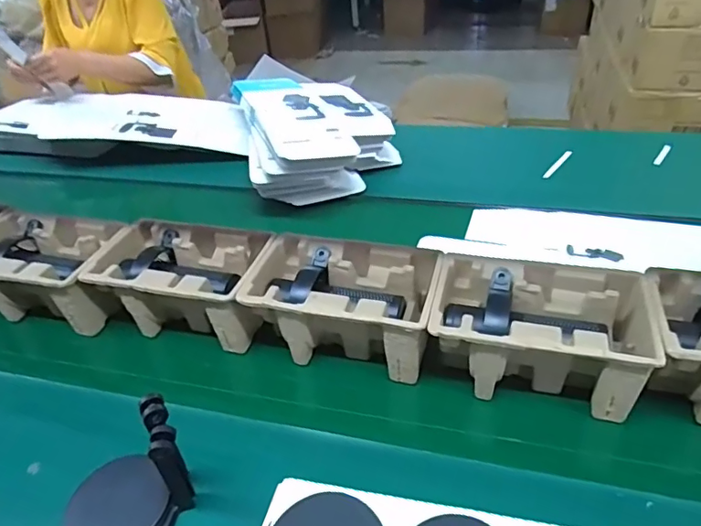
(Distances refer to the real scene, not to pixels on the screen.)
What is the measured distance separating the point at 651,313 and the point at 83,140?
121.7cm

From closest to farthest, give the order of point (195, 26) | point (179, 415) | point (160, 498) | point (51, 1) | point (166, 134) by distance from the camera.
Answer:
point (160, 498) → point (179, 415) → point (166, 134) → point (51, 1) → point (195, 26)

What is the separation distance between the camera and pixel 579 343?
0.512 meters

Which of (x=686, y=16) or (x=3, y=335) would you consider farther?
(x=686, y=16)

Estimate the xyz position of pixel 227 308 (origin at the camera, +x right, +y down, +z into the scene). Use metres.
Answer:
(-0.149, 0.055, 0.628)

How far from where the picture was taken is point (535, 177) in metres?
1.043

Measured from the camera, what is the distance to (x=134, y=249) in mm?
752

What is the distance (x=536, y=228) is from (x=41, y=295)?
75.2 cm

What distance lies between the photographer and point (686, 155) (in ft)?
3.338

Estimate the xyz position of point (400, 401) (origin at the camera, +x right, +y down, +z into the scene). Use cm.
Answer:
(6.3, 17.4, 65.1)

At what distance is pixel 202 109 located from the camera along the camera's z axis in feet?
4.326

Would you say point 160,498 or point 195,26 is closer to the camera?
point 160,498

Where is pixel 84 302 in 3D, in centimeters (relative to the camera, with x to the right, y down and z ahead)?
(-35.5, 5.3, 69.5)

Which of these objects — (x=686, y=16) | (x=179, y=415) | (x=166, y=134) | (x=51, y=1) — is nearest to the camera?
(x=179, y=415)

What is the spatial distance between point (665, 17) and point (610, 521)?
1467 millimetres

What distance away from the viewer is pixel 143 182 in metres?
1.387

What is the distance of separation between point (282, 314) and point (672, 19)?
1490 mm

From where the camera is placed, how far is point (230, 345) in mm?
662

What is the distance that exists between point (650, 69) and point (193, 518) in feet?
5.558

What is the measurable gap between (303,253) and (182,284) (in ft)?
0.516

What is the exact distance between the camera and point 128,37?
1.523 meters

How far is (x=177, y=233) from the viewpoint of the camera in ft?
2.437

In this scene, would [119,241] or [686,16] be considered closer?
[119,241]
